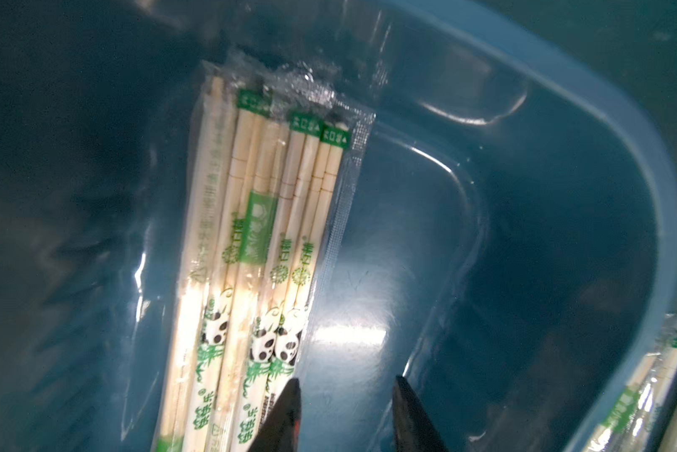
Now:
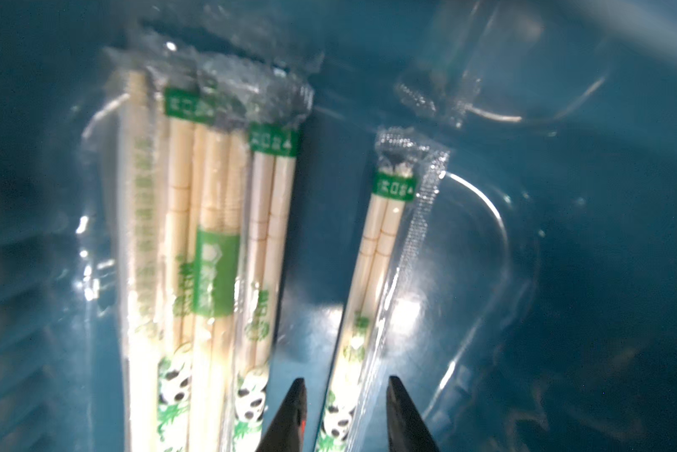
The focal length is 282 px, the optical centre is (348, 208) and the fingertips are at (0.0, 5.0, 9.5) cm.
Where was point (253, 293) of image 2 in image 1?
[278, 241]
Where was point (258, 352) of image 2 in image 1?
[277, 293]
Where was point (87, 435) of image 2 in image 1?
[125, 386]
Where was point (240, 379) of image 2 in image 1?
[259, 320]
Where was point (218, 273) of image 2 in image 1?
[262, 228]
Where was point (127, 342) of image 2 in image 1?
[183, 284]
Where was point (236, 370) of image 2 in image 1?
[259, 312]
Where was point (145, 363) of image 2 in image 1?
[194, 304]
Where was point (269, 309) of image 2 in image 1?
[290, 256]
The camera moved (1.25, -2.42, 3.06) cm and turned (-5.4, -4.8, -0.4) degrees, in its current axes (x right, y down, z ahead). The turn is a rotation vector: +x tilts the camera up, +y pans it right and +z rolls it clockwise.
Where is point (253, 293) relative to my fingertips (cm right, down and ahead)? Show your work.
Same point in image 1: (278, 241)
Lens distortion: small
Without the rotation = (278, 241) rotated by (5.4, 4.8, 0.4) degrees = (303, 214)
Disparity in y = 214 − 293 = -79 px
Pixels from centre = 214 − 208 = 6 px
Depth = (focal length × move down − pixels from centre × move ahead) / disparity = (282 × (-2.42) − 6 × 3.06) / (-79) = (-682.44 − 18.36) / (-79) = -700.8 / (-79) = 8.9 cm
Right of the camera ≈ -3.0 cm
Down from the camera ≈ 2.5 cm
Offset = (right, down, depth) − fingertips = (-3.0, 2.5, 8.9) − (0.0, 5.0, 9.5) = (-3.0, -2.5, -0.6) cm
If I closed now, would that point be between the fingertips? no
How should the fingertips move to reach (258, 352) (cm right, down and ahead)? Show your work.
Same point in image 1: (277, 293)
Lens distortion: small
Without the rotation = (277, 293) rotated by (5.4, 4.8, 0.4) degrees = (303, 263)
Disparity in y = 263 − 352 = -89 px
Pixels from centre = 263 − 208 = 55 px
Depth = (focal length × move down − pixels from centre × move ahead) / disparity = (282 × (-2.42) − 55 × 3.06) / (-89) = (-682.44 − 168.3) / (-89) = -850.74 / (-89) = 9.6 cm
Right of the camera ≈ -3.0 cm
Down from the camera ≈ 4.6 cm
Offset = (right, down, depth) − fingertips = (-3.0, 4.6, 9.6) − (0.0, 5.0, 9.5) = (-3.0, -0.4, 0.1) cm
If I closed now, would that point be between the fingertips? maybe
